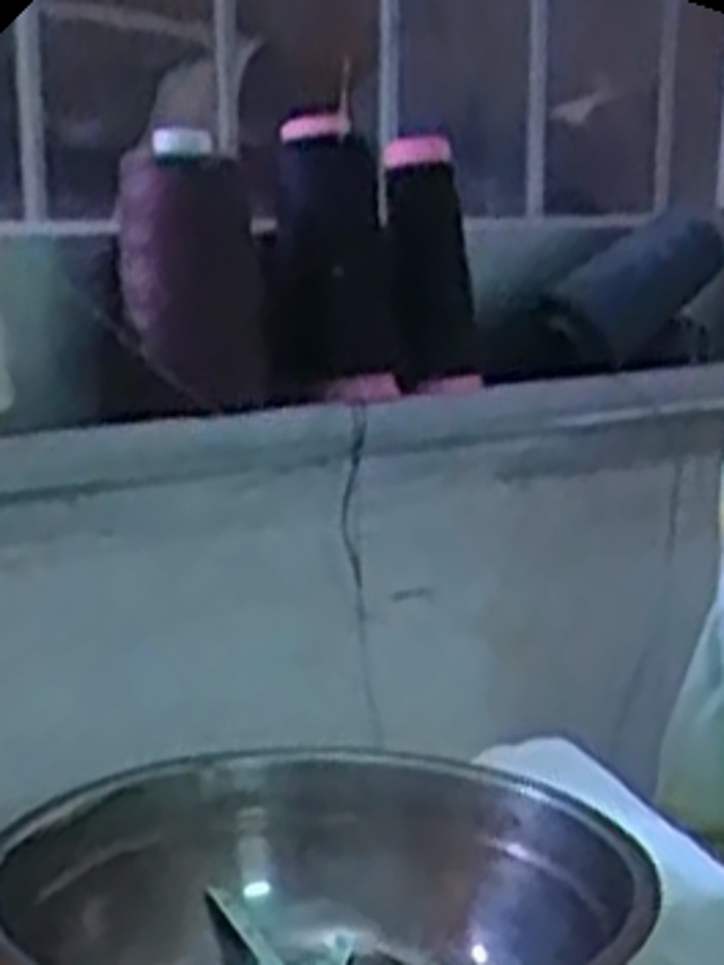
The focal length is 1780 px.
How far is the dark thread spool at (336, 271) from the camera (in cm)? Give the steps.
Edge pixels: (324, 110), (345, 396)
Actual span ≈ 12.1 cm
Apparent span = √((345 - 324)² + (396 - 110)²) = 287 px
Distance from the camera = focal length × actual span / apparent span = 1780 × 12.1 / 287 = 75.0 cm
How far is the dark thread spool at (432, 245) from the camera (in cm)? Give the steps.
Edge pixels: (414, 134), (447, 390)
Actual span ≈ 11.5 cm
Apparent span = √((447 - 414)² + (390 - 134)²) = 258 px
Distance from the camera = focal length × actual span / apparent span = 1780 × 11.5 / 258 = 79.3 cm
